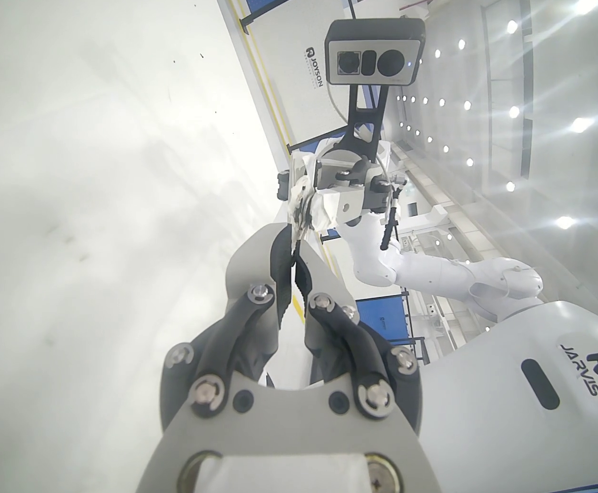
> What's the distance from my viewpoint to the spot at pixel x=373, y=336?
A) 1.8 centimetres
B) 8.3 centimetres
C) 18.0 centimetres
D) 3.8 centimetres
B) 8.3 centimetres
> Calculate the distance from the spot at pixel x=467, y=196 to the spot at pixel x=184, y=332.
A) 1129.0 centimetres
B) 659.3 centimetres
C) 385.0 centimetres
B) 659.3 centimetres
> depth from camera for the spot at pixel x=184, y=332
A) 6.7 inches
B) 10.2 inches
B) 10.2 inches
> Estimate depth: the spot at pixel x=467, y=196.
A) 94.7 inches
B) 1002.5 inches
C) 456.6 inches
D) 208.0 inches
D) 208.0 inches
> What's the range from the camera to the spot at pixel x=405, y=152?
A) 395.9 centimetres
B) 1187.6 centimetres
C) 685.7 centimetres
C) 685.7 centimetres
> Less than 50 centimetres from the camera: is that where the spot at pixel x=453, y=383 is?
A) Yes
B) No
A) Yes
